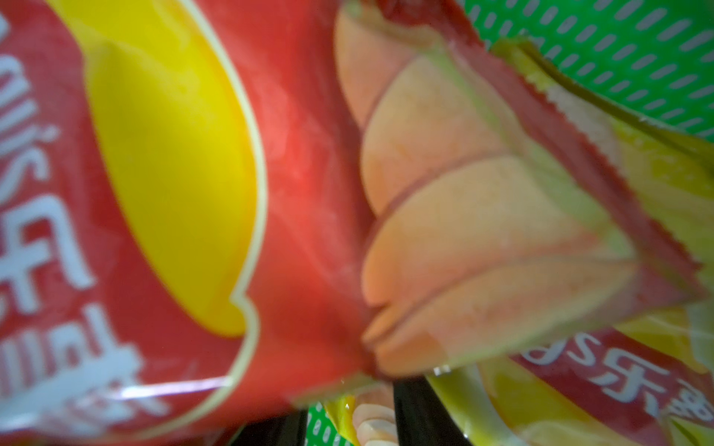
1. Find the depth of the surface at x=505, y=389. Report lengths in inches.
Depth: 4 in.
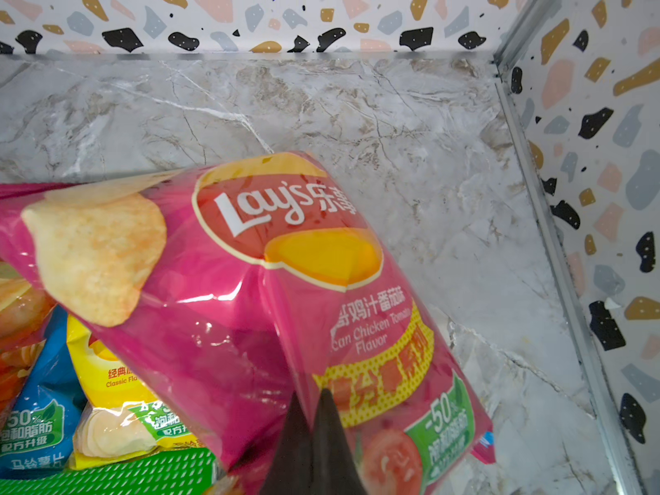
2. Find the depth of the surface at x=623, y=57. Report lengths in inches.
Depth: 14 in.
